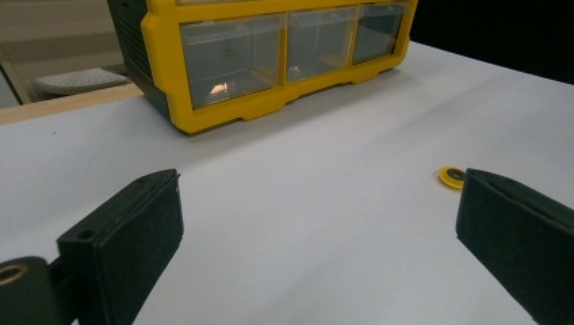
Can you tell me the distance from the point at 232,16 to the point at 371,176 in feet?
0.63

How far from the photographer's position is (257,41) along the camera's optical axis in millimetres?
304

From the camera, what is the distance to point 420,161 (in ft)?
0.94

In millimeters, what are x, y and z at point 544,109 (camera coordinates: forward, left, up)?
(398, -351, 73)

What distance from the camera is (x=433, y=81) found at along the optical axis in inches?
18.06

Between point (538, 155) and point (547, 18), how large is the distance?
0.53 meters

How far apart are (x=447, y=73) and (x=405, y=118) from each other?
20.6 centimetres

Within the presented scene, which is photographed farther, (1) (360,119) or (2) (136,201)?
(1) (360,119)

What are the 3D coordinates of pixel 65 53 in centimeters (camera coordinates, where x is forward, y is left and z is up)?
(107.2, 81.7, 40.1)

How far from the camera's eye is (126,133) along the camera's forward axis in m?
0.30

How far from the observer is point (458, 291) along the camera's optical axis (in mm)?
180

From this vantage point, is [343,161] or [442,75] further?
[442,75]

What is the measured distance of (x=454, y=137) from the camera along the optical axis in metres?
0.33

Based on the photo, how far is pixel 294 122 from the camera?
33.7cm

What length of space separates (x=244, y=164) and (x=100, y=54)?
3.860ft

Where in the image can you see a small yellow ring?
[451, 178]

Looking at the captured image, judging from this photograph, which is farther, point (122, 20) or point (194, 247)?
point (122, 20)

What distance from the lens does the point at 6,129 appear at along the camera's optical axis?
297 millimetres
